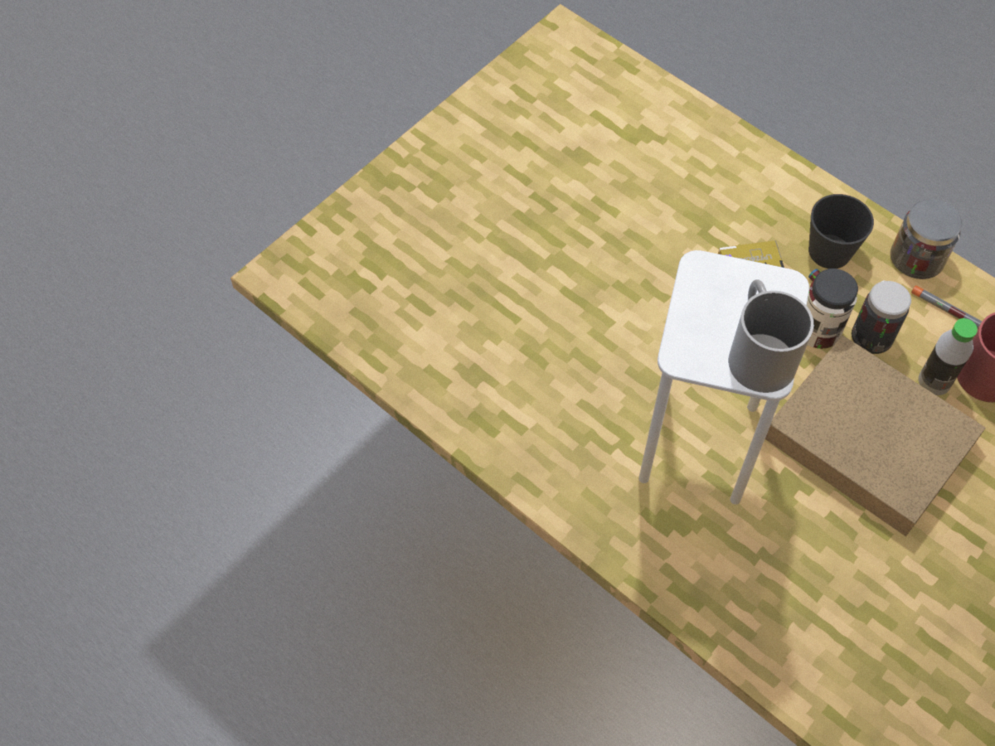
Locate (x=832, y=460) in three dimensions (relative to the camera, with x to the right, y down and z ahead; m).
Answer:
(0.448, 0.117, 1.757)

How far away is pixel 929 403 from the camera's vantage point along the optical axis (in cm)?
180.2

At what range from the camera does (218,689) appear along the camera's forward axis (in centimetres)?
250.2

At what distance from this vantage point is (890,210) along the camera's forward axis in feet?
10.124

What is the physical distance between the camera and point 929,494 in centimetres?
173.3

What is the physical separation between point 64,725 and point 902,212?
2135 millimetres

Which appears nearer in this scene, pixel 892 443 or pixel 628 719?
pixel 892 443

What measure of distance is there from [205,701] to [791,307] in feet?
4.966

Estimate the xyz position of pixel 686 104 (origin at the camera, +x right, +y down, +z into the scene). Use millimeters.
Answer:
(306, -436, 2132)

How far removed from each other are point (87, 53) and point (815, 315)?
222.5 cm

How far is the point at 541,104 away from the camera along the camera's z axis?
2.130 m

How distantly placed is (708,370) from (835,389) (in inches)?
14.53

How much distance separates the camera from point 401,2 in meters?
3.420

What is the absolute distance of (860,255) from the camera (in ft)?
6.499

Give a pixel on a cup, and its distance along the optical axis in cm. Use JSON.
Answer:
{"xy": [838, 227], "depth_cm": 198.1}

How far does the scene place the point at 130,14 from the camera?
3.394m

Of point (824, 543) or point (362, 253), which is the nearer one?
point (824, 543)

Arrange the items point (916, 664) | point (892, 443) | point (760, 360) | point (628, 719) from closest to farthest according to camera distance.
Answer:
1. point (760, 360)
2. point (916, 664)
3. point (892, 443)
4. point (628, 719)
